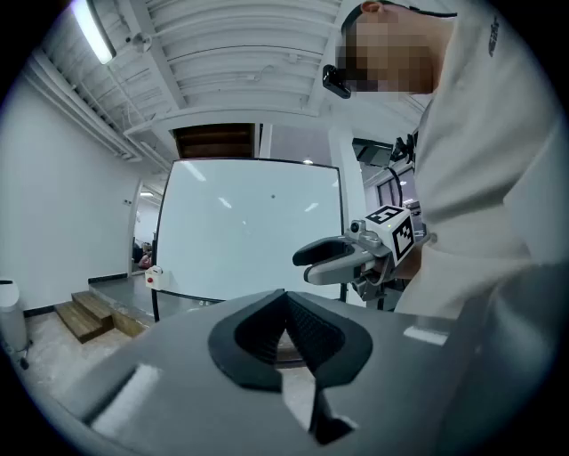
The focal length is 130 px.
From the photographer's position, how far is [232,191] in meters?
0.77

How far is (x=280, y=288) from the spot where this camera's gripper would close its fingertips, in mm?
672

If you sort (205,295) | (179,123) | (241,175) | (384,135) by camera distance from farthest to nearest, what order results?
(384,135) → (179,123) → (241,175) → (205,295)

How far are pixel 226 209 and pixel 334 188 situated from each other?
70.5cm

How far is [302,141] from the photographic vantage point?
212.7 centimetres

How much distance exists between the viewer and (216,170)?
0.78m

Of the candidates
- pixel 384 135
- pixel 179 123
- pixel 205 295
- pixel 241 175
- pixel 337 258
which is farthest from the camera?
pixel 384 135

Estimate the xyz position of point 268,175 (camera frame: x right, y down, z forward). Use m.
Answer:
(-0.098, -0.325, 0.809)

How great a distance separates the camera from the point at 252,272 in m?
0.71

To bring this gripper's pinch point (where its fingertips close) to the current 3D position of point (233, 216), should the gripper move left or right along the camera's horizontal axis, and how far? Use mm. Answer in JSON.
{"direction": "left", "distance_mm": 298}

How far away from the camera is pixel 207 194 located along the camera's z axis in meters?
0.75

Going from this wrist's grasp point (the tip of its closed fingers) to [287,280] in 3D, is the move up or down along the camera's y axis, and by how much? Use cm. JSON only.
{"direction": "down", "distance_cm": 25.0}

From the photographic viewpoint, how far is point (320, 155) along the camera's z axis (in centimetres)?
243.0

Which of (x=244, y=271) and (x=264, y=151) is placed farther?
(x=264, y=151)

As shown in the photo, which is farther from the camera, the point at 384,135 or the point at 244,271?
the point at 384,135

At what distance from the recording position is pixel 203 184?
0.75 meters

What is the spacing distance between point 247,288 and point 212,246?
306 millimetres

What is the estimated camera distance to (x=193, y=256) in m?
0.68

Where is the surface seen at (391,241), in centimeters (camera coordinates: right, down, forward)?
(14.8, 2.1, 15.5)

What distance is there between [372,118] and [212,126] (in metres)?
2.33

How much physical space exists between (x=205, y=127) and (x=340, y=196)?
82.63 inches

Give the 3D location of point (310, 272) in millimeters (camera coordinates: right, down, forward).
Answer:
(36, 60, 170)

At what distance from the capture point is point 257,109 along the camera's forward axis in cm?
123.0

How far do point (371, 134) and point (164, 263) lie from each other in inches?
98.93

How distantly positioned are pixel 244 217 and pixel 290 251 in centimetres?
32.9

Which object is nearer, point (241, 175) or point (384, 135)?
point (241, 175)

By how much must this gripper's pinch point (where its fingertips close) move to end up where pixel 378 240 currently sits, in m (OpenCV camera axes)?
(0.130, -0.033, 0.062)
